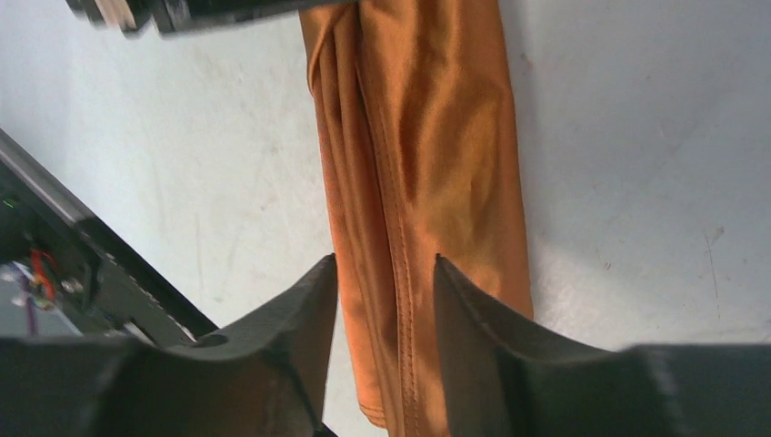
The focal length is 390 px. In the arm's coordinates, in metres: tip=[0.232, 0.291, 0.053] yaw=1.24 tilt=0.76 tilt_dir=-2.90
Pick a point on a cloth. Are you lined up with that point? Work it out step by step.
Cloth: at (410, 86)
Where the gripper would land if lowered straight down: (414, 241)
Offset right in the image ≈ -0.003 m
Offset up in the image ≈ 0.065 m
Image right, in the arm's axes = (cos(yaw), sin(yaw)) = (cos(1.24), sin(1.24)) = (0.325, 0.946)
Image up, in the arm's axes = (-sin(yaw), cos(yaw)) = (-0.946, 0.325)
Move = offset right × image right + offset up × image up = -0.003 × (0.325, 0.946) + 0.065 × (-0.946, 0.325) = (-0.062, 0.018) m
Goal = tip + move = (0.232, 0.291) + (-0.062, 0.018) = (0.170, 0.309) m
Length of the move = √((-0.062)² + 0.018²) = 0.065 m
Lined up (within 0.02 m)? 0.065 ≥ 0.02, so no
